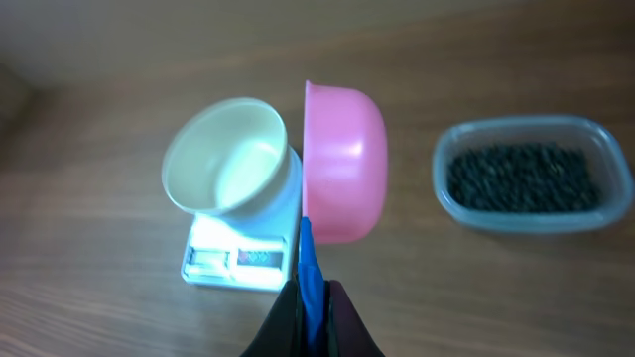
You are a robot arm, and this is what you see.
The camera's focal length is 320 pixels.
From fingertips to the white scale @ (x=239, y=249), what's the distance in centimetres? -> Measured from the fingertips, the white scale is 34.0 cm away.
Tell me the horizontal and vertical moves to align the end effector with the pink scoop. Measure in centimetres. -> Depth aside, aligning with the pink scoop needs a move of 1.0 cm right and 3.1 cm up.
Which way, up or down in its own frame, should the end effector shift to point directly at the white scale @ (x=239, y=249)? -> In gripper coordinates, pointing straight at the white scale @ (x=239, y=249) requires the gripper to move down.
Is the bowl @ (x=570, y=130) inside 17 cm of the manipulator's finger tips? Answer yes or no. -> No
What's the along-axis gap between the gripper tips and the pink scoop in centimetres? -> Along the tool axis, the pink scoop sits beyond the tool tip by 3.2 cm.
